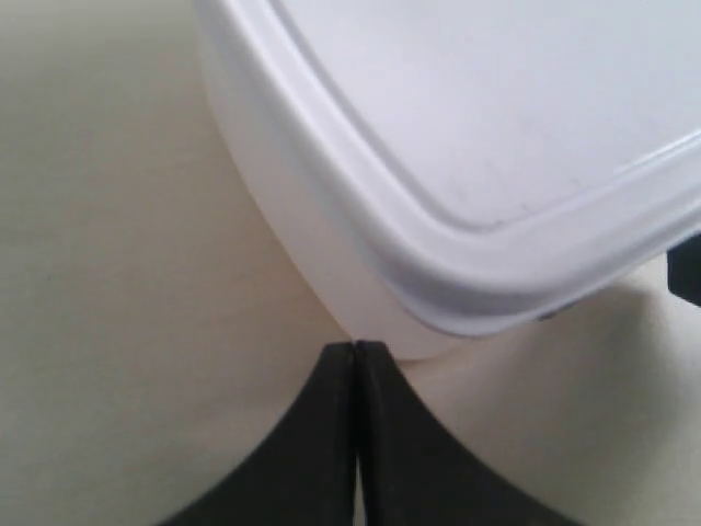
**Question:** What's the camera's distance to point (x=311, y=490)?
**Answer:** 2.6 inches

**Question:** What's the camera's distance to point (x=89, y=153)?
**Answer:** 6.2 inches

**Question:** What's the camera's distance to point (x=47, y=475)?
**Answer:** 4.7 inches

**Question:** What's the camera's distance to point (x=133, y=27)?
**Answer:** 7.1 inches

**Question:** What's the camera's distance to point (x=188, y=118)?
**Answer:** 6.6 inches

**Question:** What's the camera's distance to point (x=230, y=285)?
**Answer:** 5.7 inches

